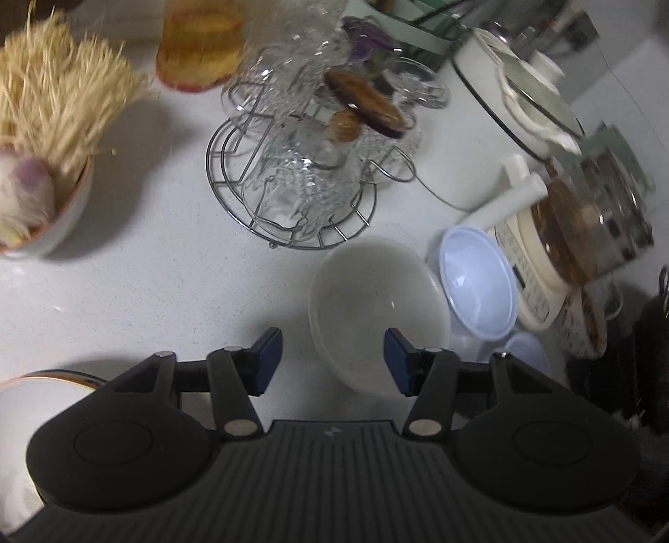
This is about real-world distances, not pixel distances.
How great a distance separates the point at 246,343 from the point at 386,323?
12.1cm

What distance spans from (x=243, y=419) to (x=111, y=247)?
200mm

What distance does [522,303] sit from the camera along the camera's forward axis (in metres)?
0.318

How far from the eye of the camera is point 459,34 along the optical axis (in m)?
0.307

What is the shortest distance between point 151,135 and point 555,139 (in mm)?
389

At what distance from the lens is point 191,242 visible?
22.3 cm

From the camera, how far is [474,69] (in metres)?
0.248

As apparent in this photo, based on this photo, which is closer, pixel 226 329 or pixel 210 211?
pixel 226 329

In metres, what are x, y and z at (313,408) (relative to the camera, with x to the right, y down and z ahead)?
(-0.015, 0.108, 0.215)

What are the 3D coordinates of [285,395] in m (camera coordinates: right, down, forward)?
(-0.035, 0.096, 0.210)

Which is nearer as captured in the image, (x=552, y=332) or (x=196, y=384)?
(x=196, y=384)

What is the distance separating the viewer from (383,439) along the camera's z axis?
0.056 meters

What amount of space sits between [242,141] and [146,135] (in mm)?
95

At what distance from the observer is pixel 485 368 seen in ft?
0.303

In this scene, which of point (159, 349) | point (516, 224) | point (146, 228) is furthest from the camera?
point (516, 224)

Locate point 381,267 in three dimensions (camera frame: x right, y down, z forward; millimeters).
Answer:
(39, 3, 252)

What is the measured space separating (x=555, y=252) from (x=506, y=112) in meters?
0.195

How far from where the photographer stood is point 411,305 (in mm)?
260

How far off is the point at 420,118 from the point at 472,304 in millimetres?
221

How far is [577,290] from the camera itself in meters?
0.366

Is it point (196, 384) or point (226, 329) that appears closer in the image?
point (196, 384)

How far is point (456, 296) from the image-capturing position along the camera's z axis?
32.1 cm

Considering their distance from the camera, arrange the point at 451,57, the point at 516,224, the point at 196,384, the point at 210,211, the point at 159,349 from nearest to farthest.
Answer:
the point at 196,384, the point at 159,349, the point at 210,211, the point at 451,57, the point at 516,224
